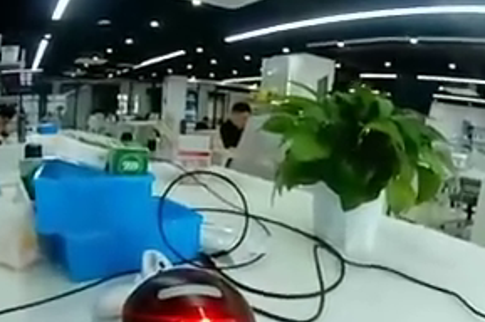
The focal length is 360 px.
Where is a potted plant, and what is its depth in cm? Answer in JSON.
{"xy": [373, 160], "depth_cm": 55.9}
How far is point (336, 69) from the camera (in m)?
5.41
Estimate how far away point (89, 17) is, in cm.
474.2
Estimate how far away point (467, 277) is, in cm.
56.3
